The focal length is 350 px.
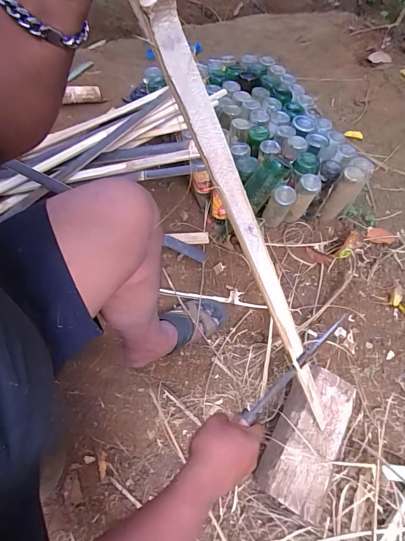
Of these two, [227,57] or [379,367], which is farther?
[227,57]

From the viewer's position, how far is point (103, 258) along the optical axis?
1.556 ft

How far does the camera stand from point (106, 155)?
3.147 feet

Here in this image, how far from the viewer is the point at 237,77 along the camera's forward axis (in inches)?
45.51

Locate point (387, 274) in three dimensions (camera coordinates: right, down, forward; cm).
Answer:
(54.5, 1.1, 102.2)

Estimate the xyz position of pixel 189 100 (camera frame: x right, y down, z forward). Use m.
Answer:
(-0.011, -0.135, 0.276)

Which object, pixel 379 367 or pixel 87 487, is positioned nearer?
pixel 87 487

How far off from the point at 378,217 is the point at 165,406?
887 mm

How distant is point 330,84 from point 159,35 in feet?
5.20

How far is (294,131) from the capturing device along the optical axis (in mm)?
1032

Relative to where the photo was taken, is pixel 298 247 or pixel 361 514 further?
pixel 298 247

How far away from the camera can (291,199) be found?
2.943 feet

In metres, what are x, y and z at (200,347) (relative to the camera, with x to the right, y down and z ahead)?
(-0.004, 0.194, 0.879)

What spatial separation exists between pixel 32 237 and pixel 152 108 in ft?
2.23

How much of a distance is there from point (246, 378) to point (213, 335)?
0.435 feet

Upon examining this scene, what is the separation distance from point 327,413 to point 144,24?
69.7cm

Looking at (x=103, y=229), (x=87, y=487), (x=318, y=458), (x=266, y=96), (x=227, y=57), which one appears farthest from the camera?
(x=227, y=57)

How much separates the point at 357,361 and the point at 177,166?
0.68 meters

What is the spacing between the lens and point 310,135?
1.03 metres

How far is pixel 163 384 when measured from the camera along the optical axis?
2.740 feet

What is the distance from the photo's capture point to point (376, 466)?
2.268 feet

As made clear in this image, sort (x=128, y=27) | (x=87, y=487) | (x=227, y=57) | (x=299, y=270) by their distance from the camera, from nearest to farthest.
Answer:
(x=87, y=487), (x=299, y=270), (x=227, y=57), (x=128, y=27)

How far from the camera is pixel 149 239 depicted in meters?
0.52
